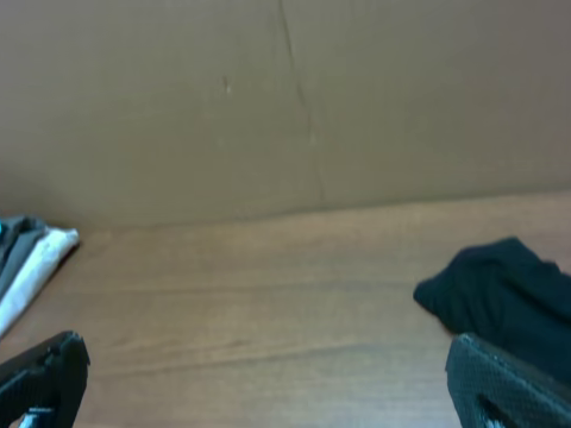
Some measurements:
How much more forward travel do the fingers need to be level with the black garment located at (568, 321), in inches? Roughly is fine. 10 inches ahead.
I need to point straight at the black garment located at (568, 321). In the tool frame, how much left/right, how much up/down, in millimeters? Go 310 millimeters right and 196 millimeters down.
